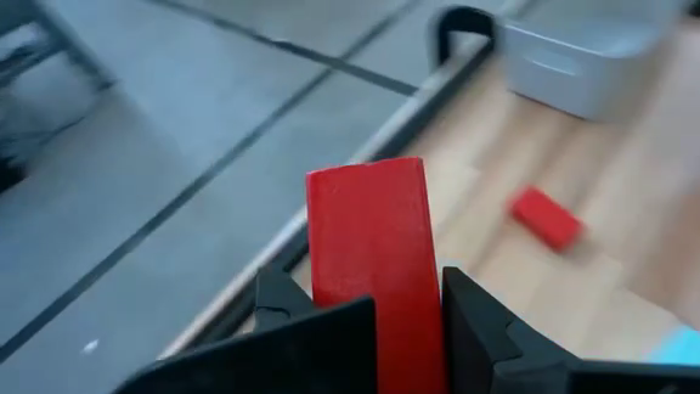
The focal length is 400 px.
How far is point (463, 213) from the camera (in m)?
0.365
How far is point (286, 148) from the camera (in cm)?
176.4
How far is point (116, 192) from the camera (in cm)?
182.2
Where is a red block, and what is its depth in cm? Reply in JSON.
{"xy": [549, 220], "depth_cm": 32.9}
